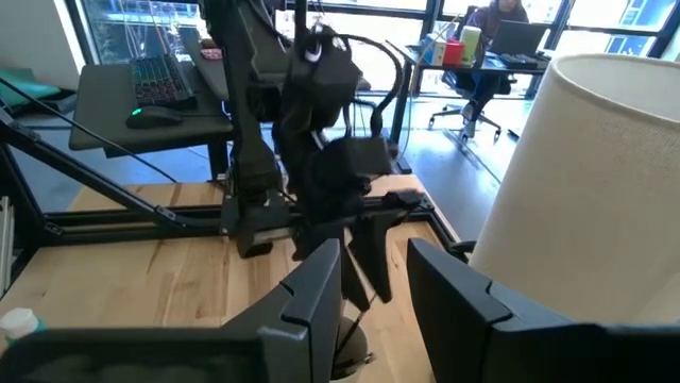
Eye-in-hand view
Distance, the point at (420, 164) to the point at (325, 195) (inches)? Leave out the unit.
98.5

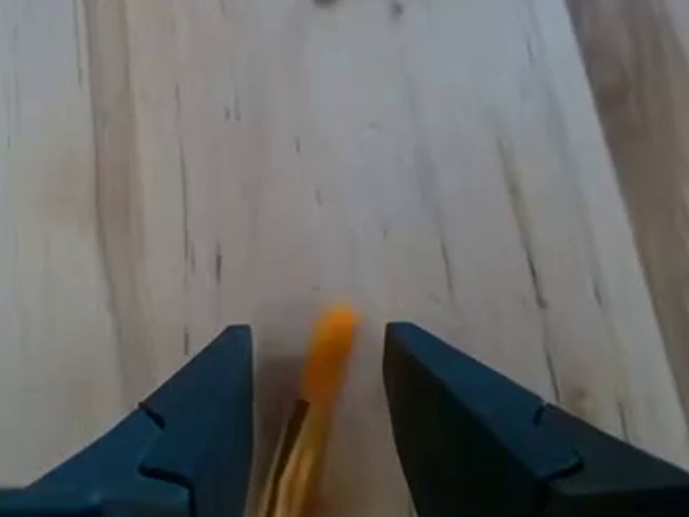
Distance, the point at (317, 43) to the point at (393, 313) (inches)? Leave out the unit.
2.2

